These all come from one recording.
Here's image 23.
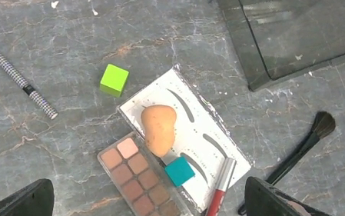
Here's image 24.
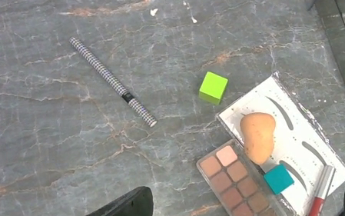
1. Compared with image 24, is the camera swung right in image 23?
yes
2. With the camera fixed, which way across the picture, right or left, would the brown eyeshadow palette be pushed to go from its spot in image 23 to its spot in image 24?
right
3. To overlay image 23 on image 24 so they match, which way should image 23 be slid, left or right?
right
